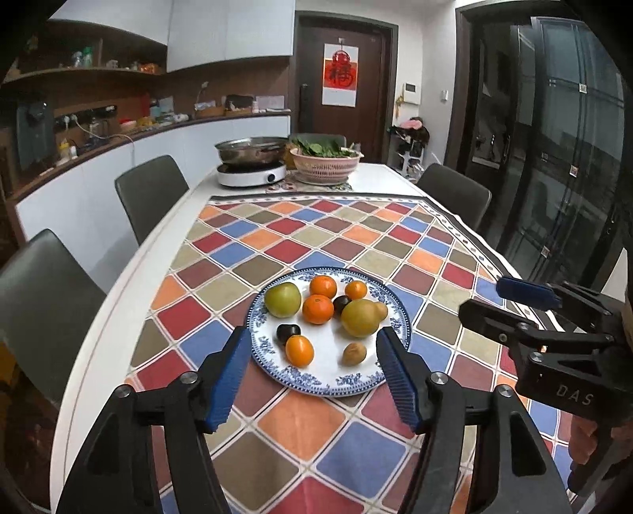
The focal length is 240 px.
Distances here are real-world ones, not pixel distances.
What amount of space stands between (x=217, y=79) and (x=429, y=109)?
6.210ft

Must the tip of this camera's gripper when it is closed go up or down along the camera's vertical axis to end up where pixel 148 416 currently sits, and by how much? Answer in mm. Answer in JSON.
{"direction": "down", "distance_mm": 19}

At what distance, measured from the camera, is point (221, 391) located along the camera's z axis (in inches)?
3.13

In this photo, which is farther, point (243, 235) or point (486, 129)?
point (486, 129)

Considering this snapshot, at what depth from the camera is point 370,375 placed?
249 mm

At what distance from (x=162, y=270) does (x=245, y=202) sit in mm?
335

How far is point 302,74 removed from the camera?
68.12 inches

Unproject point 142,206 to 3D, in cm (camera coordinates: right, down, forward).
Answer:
(-57.7, -20.9, 65.4)

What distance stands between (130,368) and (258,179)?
2.110ft

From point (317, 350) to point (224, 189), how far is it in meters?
0.670

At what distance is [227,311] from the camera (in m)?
0.331

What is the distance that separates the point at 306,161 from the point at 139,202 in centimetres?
57.7

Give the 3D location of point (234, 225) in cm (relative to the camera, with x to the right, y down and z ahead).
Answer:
(-18.4, -10.0, 54.0)

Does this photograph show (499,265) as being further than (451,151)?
No

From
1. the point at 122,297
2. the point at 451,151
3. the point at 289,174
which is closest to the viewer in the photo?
the point at 122,297

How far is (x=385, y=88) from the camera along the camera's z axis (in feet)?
5.912

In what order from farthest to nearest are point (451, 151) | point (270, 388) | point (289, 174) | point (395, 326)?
point (451, 151), point (289, 174), point (395, 326), point (270, 388)

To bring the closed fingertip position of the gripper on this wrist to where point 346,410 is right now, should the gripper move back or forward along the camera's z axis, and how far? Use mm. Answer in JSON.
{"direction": "forward", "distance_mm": 94}

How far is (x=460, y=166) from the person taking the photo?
162.8 centimetres

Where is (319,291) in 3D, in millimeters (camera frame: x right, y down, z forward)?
(8, 31, 333)

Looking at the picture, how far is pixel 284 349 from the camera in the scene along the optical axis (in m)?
0.279

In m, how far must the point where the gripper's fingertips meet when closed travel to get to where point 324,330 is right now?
0.186

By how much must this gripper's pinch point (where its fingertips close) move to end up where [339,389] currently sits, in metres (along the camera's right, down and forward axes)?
(0.027, 0.092, 0.103)

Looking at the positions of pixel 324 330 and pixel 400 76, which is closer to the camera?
pixel 324 330

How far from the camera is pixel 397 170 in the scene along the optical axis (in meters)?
2.038

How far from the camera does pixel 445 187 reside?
0.778 meters

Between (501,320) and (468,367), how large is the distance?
21.2 cm
